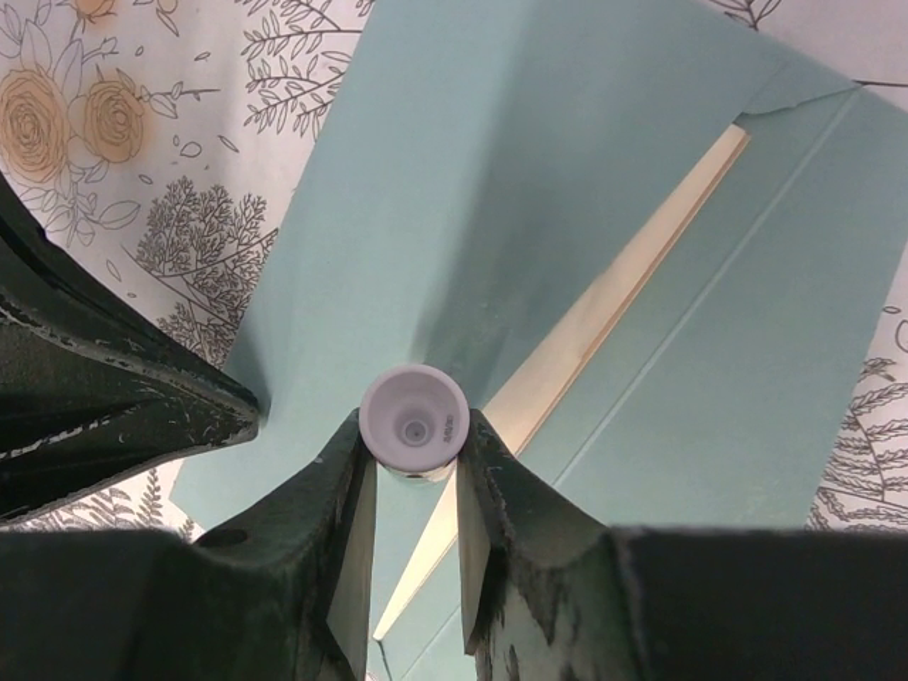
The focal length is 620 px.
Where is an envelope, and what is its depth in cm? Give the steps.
Pixel: (532, 112)
Edges: (291, 206), (841, 409)
Size in the image = √((841 − 291)² + (409 − 206)²) = 586 px
Real size ≈ 15.4 cm
Distance from the camera = focal length × real size / size in the image = 620 × 15.4 / 586 = 16.3 cm
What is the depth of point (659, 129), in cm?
14.2
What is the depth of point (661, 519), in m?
0.16
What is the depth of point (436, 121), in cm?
16.2
